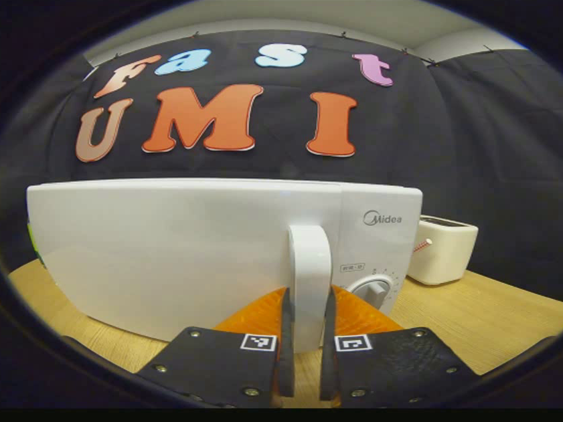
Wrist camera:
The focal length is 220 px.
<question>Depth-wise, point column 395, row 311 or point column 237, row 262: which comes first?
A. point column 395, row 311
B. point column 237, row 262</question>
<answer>B. point column 237, row 262</answer>
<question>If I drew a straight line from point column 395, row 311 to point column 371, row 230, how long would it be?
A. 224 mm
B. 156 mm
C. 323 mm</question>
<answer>A. 224 mm</answer>
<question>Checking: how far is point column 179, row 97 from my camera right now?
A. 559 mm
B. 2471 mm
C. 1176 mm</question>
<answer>A. 559 mm</answer>
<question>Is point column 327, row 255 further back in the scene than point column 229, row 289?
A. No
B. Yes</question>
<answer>A. No</answer>
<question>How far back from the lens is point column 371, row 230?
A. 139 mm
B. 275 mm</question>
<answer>A. 139 mm</answer>
